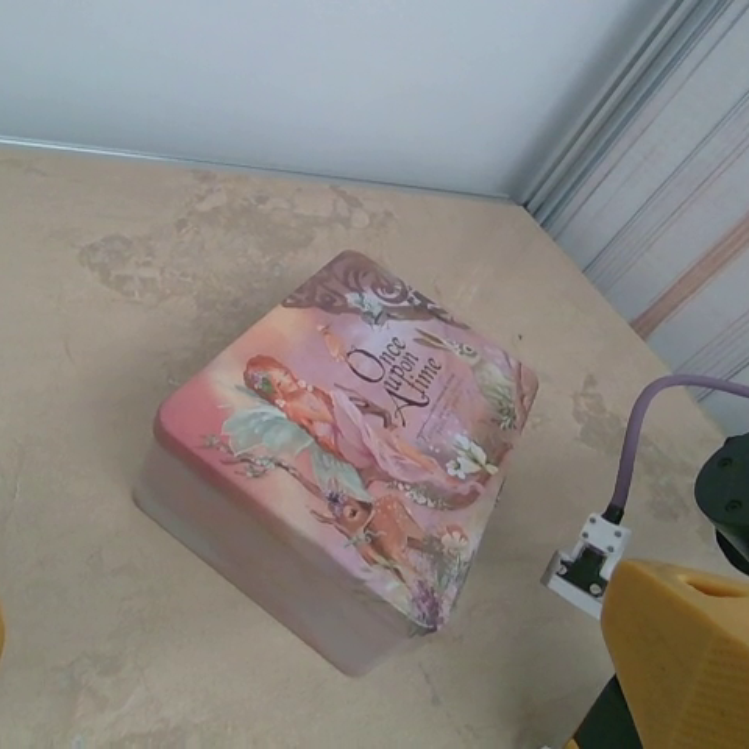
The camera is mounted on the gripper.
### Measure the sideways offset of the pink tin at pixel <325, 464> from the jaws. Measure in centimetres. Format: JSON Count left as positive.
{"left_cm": -1.6}

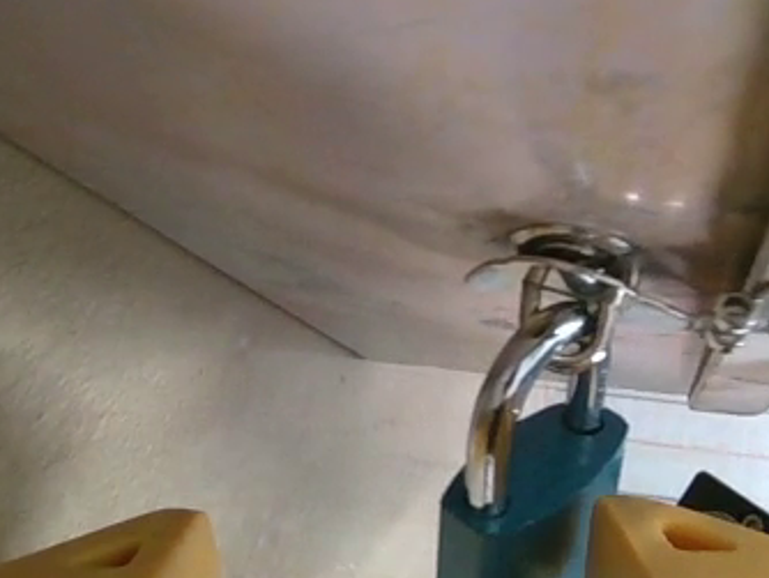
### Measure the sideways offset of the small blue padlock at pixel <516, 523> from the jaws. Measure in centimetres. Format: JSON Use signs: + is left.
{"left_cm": -1.2}

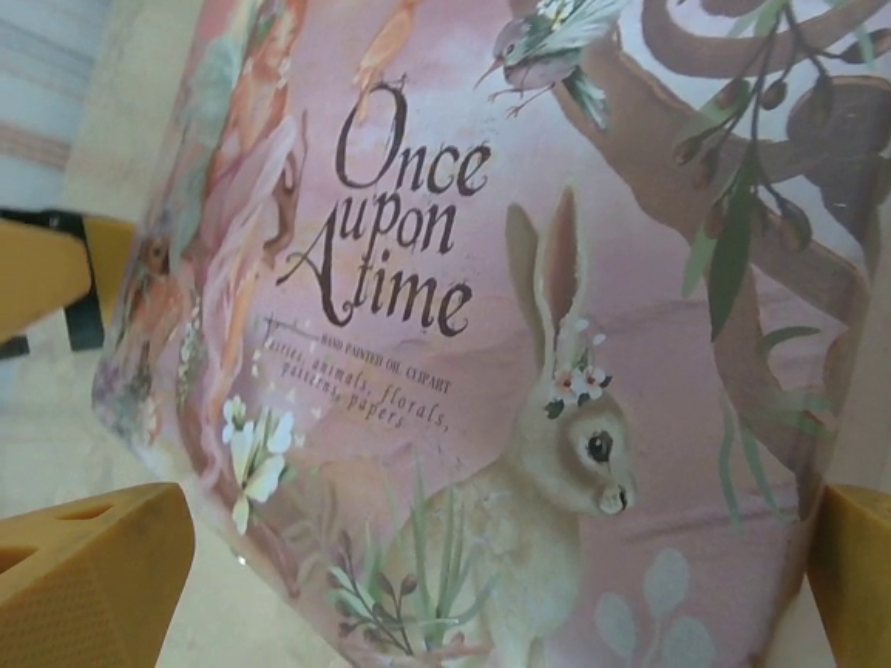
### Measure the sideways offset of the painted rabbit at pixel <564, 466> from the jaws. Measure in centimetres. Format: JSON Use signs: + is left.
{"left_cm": -1.1}

